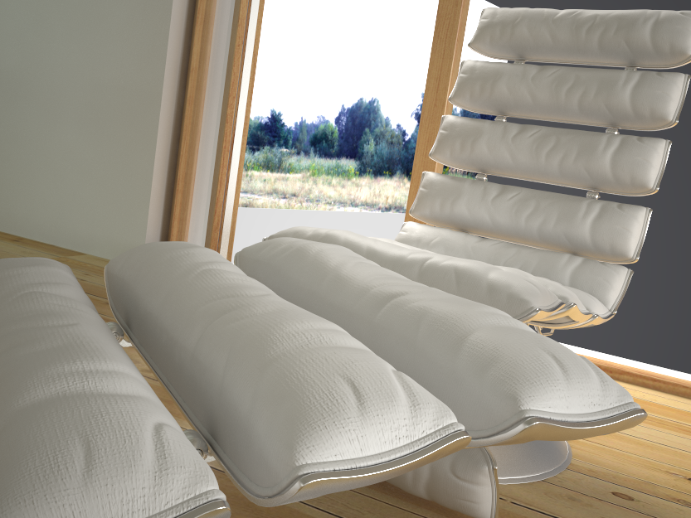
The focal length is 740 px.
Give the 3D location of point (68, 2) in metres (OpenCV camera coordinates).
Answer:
(-1.05, -0.97, 2.76)

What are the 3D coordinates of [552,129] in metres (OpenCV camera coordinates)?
(0.48, -0.30, 1.70)

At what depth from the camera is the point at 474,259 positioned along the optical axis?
1645 millimetres

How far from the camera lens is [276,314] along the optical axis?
57cm

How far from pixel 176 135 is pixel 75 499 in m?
2.47

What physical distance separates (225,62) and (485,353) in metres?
1.64

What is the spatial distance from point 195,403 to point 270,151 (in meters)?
19.9

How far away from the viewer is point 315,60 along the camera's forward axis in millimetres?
20679

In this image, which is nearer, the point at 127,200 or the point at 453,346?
the point at 453,346

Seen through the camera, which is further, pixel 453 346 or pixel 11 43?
pixel 11 43

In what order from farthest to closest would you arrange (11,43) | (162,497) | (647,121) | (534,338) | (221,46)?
(11,43) > (221,46) > (647,121) > (534,338) > (162,497)

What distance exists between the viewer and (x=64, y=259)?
2666mm

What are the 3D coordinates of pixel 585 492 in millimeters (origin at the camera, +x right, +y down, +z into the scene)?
(434, 423, 1341)

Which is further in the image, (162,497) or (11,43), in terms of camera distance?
(11,43)

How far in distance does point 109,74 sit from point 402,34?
21.8 metres

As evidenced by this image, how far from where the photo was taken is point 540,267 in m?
1.56

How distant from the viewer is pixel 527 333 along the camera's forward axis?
58 cm

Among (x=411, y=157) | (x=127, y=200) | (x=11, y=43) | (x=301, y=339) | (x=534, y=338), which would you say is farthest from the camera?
(x=411, y=157)

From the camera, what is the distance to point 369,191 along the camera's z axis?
23.8 meters

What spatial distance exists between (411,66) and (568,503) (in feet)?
78.1

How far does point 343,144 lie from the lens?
22337mm

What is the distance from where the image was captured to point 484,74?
5.97 ft

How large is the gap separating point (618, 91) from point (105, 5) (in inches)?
75.5
